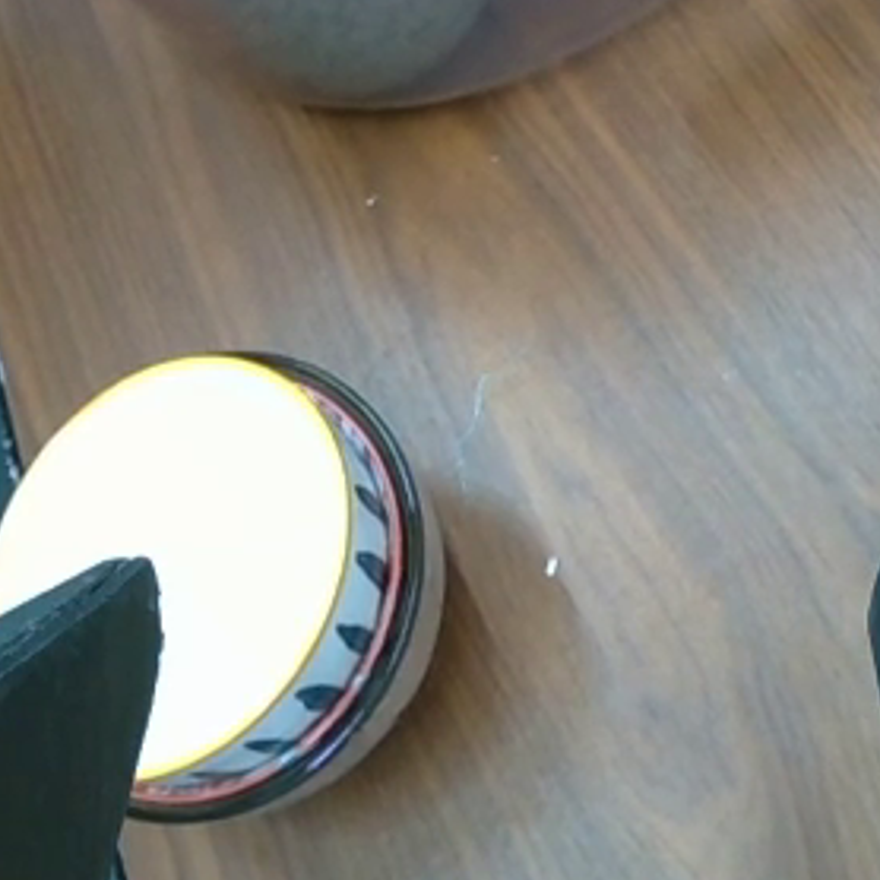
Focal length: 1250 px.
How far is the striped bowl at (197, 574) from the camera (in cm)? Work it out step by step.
Physical span ≈ 12.2 cm
Edge pixels: (93, 397), (362, 757)
Apparent span = √((362 − 93)² + (757 − 397)²) = 449 px
Depth = focal length × physical span / apparent span = 1250 × 12.2 / 449 = 34.0 cm
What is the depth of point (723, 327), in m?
0.39
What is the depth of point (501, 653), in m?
0.37
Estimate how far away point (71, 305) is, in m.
0.47
